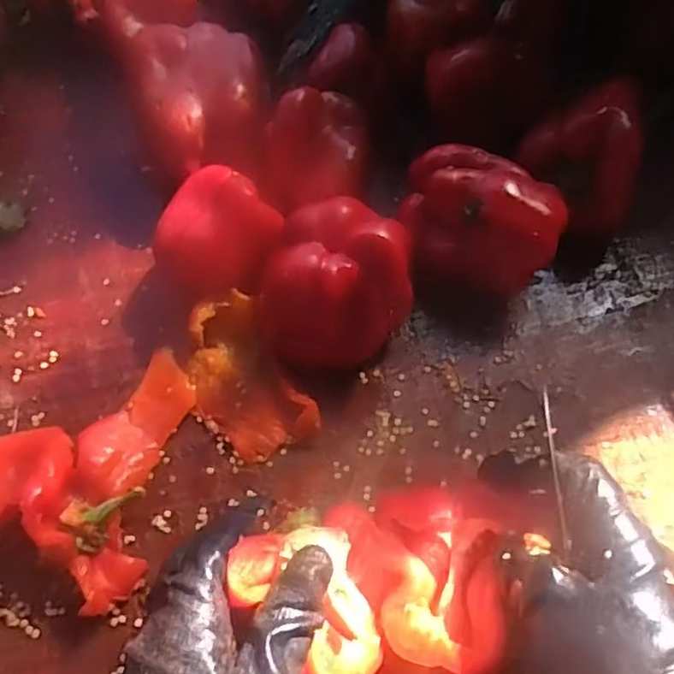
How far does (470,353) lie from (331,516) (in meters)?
0.148

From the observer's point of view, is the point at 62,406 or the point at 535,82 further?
the point at 535,82

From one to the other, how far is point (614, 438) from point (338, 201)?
22.1cm

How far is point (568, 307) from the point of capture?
0.430 meters

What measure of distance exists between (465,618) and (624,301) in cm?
24.1

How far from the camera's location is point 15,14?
559 mm

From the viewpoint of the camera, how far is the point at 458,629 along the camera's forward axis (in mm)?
317

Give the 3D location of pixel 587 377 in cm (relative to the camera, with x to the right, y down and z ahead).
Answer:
(16.0, 2.6, 40.3)

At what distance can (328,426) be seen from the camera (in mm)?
391

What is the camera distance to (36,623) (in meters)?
0.341

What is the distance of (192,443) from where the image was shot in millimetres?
388

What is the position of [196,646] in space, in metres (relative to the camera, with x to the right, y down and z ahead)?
(-0.056, 0.124, 0.253)

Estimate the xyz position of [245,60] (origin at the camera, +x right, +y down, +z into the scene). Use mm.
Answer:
(-67, -201, 459)

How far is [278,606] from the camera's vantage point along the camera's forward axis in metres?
0.271

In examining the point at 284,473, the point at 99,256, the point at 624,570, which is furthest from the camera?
the point at 99,256

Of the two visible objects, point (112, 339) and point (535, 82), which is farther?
point (535, 82)

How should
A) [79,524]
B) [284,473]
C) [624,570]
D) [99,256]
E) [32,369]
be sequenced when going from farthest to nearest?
[99,256] > [32,369] > [284,473] > [79,524] > [624,570]

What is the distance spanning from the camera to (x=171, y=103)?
0.436m

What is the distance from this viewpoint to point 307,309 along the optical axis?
36.4 cm

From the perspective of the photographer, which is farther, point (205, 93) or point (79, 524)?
point (205, 93)

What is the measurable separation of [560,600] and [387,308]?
17.8 centimetres

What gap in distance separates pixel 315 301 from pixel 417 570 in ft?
0.506

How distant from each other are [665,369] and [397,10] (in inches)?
13.08
